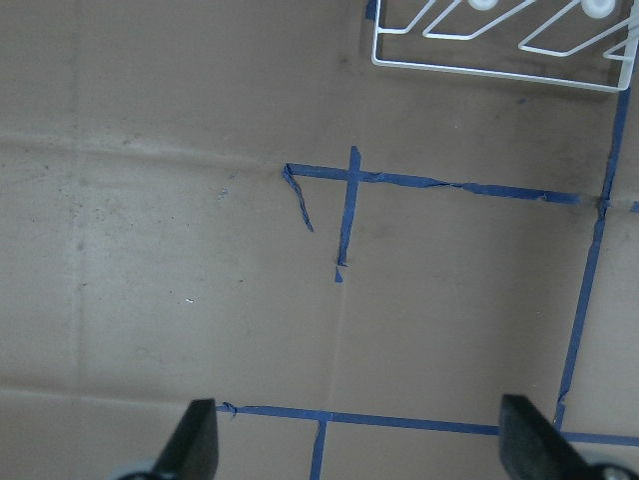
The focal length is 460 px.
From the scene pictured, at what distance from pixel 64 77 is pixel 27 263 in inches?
6.88

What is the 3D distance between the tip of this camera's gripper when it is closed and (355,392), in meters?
0.32

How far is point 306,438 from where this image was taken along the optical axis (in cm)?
47.3

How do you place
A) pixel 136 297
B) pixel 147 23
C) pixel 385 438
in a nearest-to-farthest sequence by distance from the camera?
pixel 147 23 < pixel 136 297 < pixel 385 438

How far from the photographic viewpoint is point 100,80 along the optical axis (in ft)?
1.34

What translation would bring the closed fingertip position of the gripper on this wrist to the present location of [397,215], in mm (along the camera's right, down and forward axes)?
(60, -81, 276)

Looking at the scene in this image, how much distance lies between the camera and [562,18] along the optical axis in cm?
40.8

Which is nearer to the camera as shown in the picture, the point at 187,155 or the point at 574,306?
the point at 187,155

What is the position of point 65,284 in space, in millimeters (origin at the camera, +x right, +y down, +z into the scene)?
(-243, 42, 440)

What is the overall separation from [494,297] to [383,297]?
0.355 feet

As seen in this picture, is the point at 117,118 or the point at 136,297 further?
the point at 136,297

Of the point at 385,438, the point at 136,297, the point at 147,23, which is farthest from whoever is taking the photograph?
the point at 385,438

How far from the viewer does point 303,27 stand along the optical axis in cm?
40.6

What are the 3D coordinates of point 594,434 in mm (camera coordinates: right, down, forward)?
(283, 201, 478)

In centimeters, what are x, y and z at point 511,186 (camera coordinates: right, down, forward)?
(17.7, -5.0, 43.4)

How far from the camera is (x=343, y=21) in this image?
1.332 ft

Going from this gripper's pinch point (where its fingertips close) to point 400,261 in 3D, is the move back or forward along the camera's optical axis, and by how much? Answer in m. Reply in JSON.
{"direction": "forward", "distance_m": 0.283}

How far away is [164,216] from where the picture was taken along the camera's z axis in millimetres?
431

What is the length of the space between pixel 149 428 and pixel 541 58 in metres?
0.51

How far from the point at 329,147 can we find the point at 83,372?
32.5 cm

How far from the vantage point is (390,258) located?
0.44 m

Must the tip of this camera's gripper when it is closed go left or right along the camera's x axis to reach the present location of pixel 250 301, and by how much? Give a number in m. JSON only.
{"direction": "left", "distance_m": 0.081}

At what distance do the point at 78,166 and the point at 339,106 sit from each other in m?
0.24

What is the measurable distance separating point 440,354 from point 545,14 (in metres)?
0.33

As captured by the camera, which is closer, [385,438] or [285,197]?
[285,197]

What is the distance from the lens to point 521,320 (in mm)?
456

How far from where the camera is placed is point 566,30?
410mm
